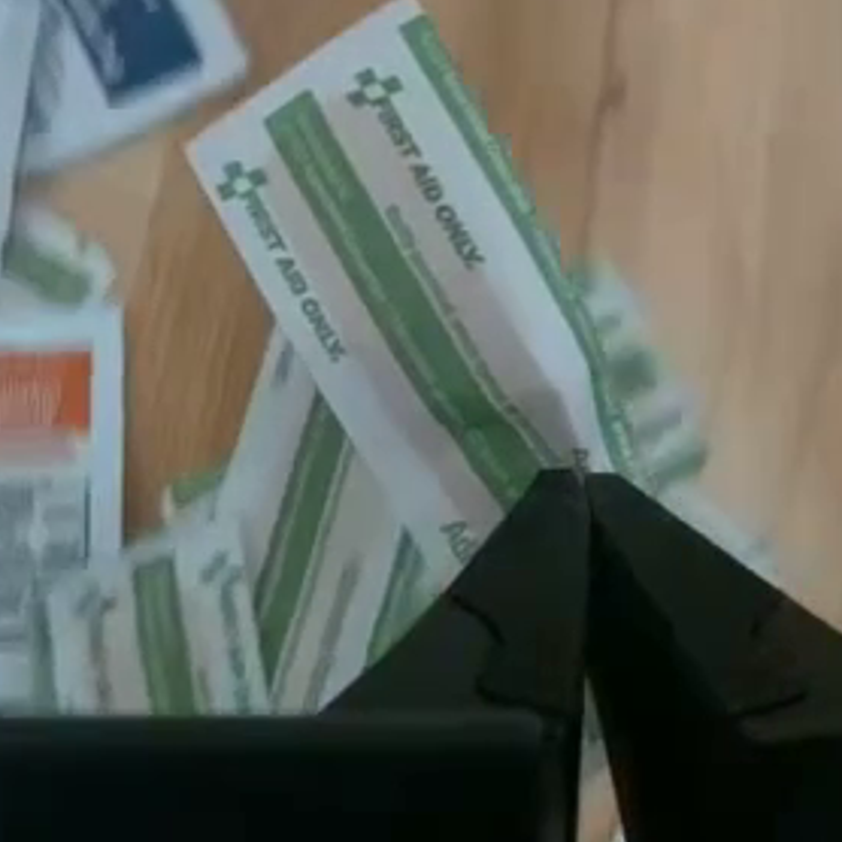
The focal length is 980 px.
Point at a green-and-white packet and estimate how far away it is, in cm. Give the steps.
Pixel: (355, 174)
Endpoints: (300, 352), (540, 224)
Size in pixels = sqrt((540 - 300)^2 + (352 - 224)^2) = 272 px
Actual size: about 3.3 cm
Distance = focal length * actual size / size in pixels = 980 * 3.3 / 272 = 11.9 cm
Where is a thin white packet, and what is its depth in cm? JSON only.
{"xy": [19, 489], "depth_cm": 15.7}
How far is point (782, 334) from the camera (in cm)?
17.6
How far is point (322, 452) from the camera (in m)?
0.16
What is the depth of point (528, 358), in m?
0.11
